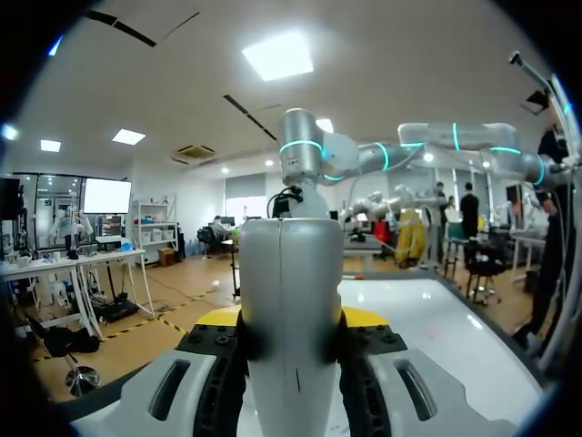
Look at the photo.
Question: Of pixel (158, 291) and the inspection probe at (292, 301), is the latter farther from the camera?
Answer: no

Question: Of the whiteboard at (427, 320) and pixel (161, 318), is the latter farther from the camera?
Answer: yes

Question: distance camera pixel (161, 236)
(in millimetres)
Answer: 3842 millimetres

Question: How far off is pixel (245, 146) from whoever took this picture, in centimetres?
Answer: 383.7 centimetres

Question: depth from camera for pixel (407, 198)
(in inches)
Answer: 56.4 inches

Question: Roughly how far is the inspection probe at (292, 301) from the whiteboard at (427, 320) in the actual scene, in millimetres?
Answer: 444 millimetres

